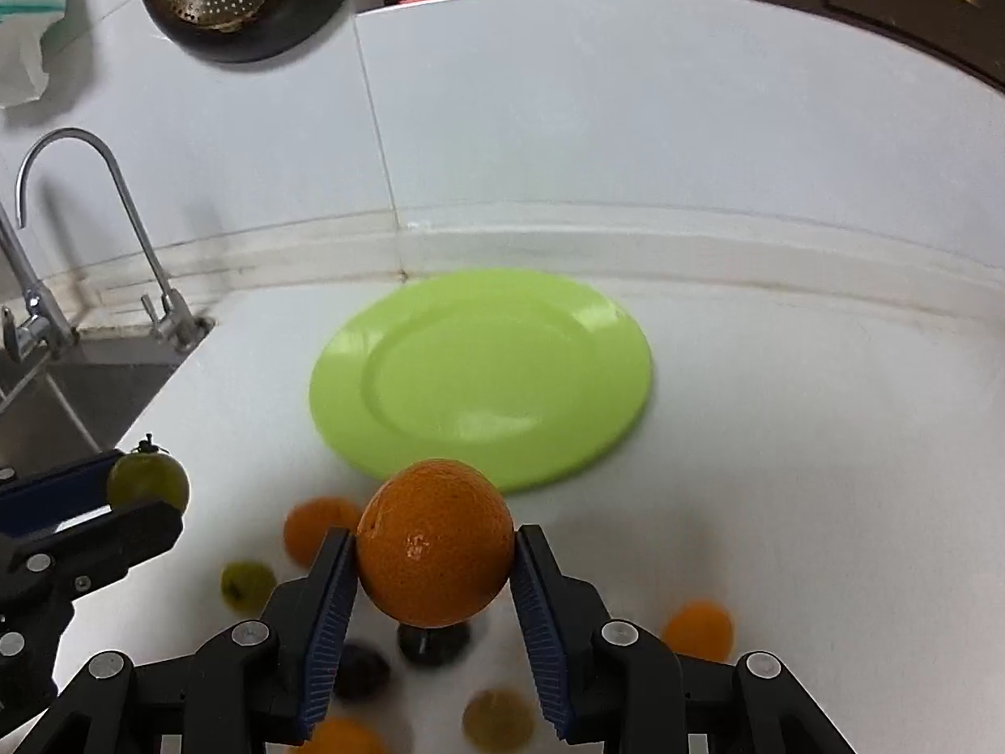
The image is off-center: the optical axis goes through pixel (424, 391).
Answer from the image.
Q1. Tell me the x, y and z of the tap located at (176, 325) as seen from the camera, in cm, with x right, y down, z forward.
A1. (-25.6, -8.0, 44.6)

